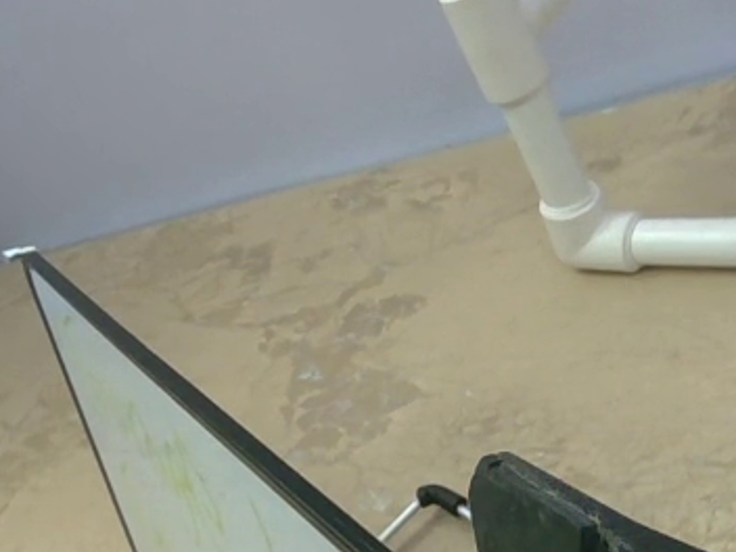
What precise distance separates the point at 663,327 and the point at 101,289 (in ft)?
1.726

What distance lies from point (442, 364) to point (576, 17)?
29.6 centimetres

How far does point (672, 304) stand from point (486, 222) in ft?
0.540

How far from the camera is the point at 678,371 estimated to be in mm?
472

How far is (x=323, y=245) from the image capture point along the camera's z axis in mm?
720

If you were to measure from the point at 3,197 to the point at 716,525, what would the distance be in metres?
0.838

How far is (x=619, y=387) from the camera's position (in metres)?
0.478

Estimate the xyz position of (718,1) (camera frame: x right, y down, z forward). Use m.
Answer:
(0.227, -0.180, 0.668)

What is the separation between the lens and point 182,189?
908 mm

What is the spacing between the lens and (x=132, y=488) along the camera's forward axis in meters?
0.372

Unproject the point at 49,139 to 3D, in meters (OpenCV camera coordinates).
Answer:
(-0.328, -0.142, 0.916)

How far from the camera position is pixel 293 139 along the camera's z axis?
83.0 centimetres

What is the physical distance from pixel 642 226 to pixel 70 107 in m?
0.584

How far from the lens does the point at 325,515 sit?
0.187 meters

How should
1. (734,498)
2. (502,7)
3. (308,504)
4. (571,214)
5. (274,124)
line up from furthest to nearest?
(274,124)
(571,214)
(502,7)
(734,498)
(308,504)

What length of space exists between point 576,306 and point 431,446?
0.387 ft

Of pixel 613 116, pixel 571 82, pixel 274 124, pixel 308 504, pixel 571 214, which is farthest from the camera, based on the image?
pixel 274 124

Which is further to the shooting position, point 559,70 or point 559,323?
point 559,70

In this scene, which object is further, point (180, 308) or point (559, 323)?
point (180, 308)

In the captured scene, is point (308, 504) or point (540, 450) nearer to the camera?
point (308, 504)

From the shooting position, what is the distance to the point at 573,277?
0.560m

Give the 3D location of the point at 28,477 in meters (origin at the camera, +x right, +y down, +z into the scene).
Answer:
(-0.257, 0.151, 0.648)

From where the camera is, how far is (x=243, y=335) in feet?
2.191
